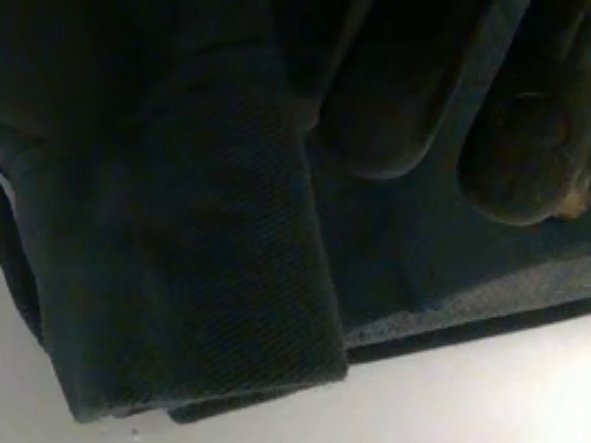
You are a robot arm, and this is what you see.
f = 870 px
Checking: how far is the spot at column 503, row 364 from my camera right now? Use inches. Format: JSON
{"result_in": 7.6}
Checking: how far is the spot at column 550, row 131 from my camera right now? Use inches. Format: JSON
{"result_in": 4.5}
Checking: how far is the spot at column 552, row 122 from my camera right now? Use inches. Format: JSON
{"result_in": 4.5}
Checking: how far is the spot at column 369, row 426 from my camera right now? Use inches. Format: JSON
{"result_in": 6.9}
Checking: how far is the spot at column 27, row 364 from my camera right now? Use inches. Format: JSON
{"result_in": 5.6}
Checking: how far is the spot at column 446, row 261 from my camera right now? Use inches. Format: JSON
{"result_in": 7.1}
